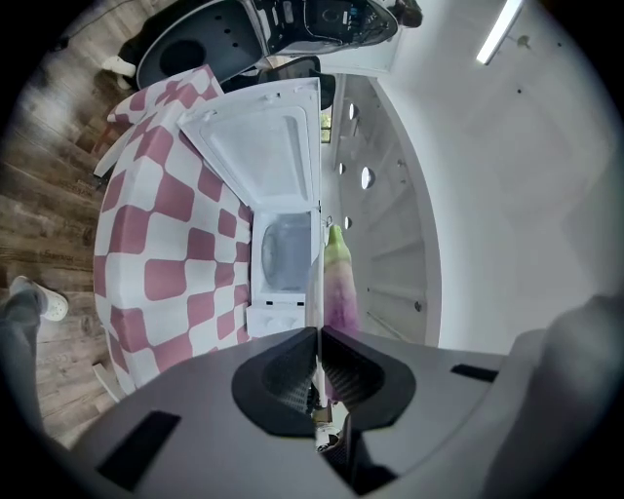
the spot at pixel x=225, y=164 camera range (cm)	27.5
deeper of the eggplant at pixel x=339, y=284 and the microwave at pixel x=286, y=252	microwave
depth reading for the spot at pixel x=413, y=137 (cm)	137.9
